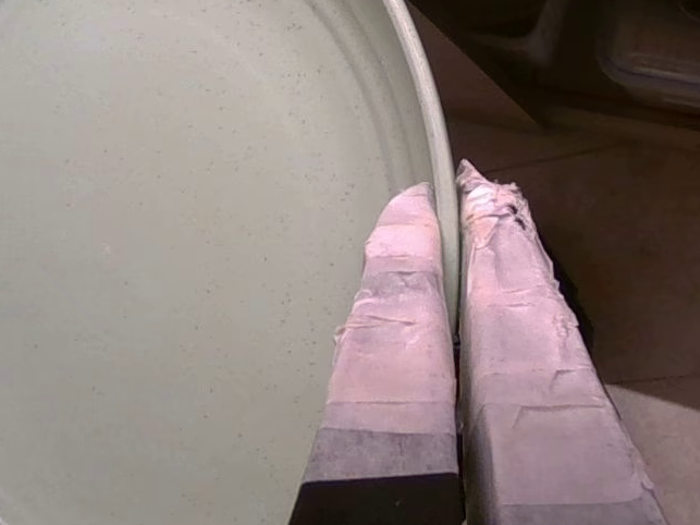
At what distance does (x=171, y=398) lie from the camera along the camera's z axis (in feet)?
0.603

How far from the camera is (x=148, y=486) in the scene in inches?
7.30

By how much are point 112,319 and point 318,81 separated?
0.276 ft

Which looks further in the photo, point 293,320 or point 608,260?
point 608,260

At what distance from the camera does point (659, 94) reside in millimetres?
632

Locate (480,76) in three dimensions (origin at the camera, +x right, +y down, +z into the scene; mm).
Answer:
(122, -172, 639)

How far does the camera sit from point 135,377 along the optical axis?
0.188m

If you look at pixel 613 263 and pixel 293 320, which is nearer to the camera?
pixel 293 320

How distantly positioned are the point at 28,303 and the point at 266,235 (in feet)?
0.246

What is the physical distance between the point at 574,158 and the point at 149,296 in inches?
33.92

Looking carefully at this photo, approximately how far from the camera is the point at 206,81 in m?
0.175

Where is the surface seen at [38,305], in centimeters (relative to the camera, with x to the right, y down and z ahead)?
(-8.5, 1.2, 19.8)

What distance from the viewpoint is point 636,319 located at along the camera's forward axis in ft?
3.016

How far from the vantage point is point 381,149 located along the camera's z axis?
0.156 metres

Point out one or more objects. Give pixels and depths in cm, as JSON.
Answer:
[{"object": "dish", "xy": [106, 236], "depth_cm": 18.9}]

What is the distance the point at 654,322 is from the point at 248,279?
854 millimetres

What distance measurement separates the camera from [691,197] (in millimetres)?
886

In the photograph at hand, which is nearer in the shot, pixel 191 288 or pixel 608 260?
pixel 191 288
